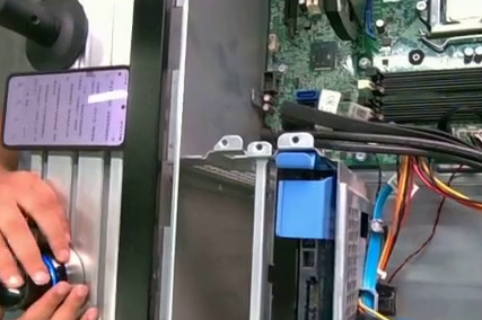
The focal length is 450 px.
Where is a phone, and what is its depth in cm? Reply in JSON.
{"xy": [67, 107], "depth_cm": 43.6}
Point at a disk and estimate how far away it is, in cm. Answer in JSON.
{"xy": [306, 277], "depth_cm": 20.6}
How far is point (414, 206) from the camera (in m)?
0.344
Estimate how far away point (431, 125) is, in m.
0.325
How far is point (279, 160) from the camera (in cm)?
20.3
